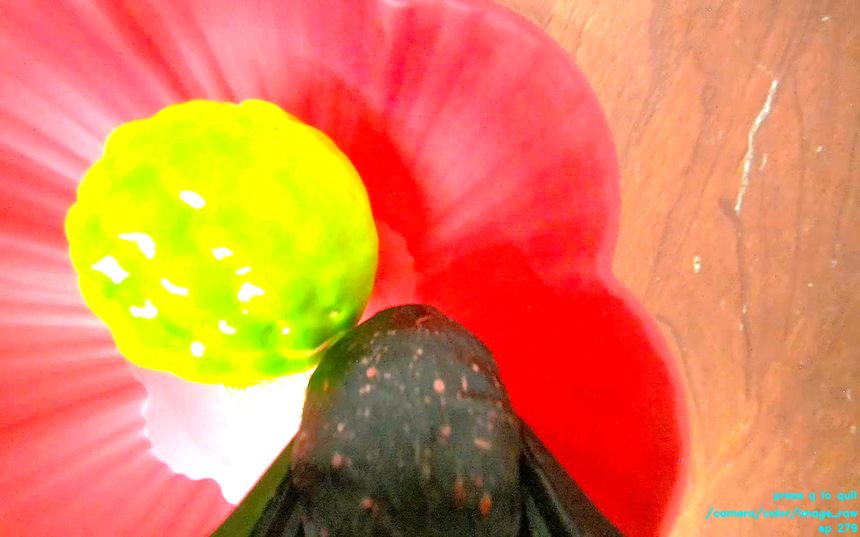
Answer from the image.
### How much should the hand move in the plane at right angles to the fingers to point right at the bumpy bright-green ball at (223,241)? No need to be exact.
Left: 4 cm; up: 6 cm.

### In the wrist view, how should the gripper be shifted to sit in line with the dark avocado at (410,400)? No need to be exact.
Right: 0 cm; up: 3 cm.

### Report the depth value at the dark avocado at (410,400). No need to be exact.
6 cm.

